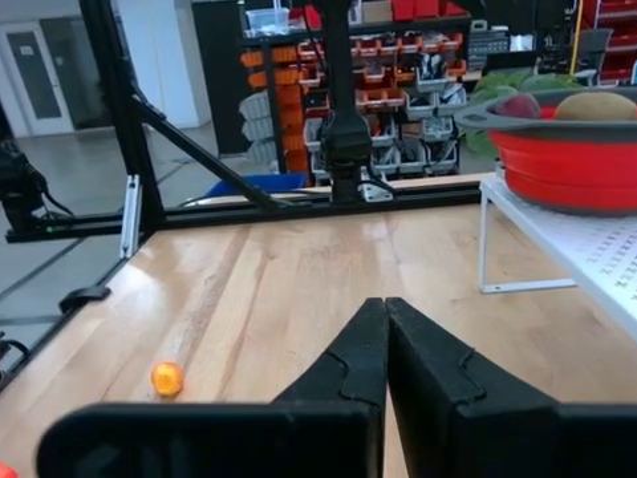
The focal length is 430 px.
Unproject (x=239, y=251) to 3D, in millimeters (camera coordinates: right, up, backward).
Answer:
(-124, -20, -687)

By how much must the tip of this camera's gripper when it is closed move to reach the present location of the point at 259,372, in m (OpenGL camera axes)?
(-0.073, -0.111, -0.309)

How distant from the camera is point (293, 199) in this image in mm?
841

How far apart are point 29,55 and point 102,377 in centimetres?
593.2

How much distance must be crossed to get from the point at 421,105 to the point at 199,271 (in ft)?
6.368

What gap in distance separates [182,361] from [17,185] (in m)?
0.558

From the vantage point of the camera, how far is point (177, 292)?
0.582 m

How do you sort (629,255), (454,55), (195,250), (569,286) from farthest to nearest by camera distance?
(454,55) → (195,250) → (569,286) → (629,255)

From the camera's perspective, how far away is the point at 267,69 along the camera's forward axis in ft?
8.608

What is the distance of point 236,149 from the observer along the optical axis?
438.1 centimetres

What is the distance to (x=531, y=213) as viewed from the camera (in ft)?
1.156

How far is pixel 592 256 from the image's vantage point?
277 mm

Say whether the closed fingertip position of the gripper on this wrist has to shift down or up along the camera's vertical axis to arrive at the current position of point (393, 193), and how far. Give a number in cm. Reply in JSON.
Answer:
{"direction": "up", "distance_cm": 10.5}

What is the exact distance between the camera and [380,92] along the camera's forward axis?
230.7cm

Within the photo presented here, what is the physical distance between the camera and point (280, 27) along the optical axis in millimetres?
2664

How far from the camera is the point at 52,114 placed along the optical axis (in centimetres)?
522.5

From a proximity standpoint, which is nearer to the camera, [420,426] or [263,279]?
[420,426]

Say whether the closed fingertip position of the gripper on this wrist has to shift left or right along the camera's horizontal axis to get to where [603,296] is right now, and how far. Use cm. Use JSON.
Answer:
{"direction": "right", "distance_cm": 15.4}

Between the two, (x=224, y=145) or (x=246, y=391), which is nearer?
(x=246, y=391)

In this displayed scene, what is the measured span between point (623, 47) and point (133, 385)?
551.6 centimetres

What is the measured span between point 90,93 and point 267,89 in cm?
356.9

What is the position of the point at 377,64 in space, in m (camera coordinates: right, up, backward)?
(0.317, 0.928, -2.256)

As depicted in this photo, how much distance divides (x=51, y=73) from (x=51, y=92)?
0.683ft

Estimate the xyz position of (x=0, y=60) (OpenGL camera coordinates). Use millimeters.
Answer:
(-3596, 2024, -4984)

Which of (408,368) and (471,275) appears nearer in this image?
(408,368)

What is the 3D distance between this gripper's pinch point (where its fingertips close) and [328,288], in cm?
44.2

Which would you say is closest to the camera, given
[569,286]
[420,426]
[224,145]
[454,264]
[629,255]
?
[420,426]
